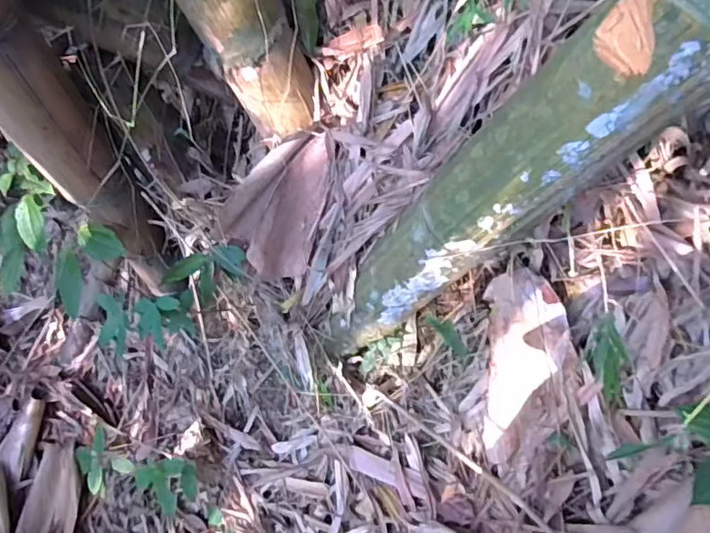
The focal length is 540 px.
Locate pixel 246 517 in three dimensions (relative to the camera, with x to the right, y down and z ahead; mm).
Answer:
(-284, 656, 1395)

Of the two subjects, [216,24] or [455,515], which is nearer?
[216,24]

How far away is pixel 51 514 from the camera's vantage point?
1.90 m

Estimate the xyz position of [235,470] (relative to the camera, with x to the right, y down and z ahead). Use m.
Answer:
(-0.318, 0.537, 1.405)

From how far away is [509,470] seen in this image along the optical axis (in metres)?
1.01

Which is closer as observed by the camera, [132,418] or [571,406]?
[571,406]

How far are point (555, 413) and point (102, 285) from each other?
1.54m

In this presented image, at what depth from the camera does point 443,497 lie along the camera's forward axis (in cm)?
103.9

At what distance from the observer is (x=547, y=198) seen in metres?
0.66

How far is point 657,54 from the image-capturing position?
501mm

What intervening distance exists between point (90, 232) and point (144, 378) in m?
0.82

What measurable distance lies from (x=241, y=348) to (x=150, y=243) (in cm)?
34.0

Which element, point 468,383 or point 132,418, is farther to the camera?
point 132,418

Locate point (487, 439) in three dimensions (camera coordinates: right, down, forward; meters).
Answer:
(0.246, 0.323, 1.028)

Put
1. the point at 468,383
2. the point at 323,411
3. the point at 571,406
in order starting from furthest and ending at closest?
the point at 323,411 > the point at 468,383 > the point at 571,406

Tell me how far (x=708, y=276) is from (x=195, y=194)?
943 millimetres

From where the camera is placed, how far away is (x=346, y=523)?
1165 mm

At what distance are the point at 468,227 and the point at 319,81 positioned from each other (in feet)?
1.57

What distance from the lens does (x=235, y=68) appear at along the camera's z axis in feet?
3.00

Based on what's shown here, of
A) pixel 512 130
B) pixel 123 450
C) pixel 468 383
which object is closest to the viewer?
pixel 512 130

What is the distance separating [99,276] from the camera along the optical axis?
1832mm

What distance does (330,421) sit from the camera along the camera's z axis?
1.20m

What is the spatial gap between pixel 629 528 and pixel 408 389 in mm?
433
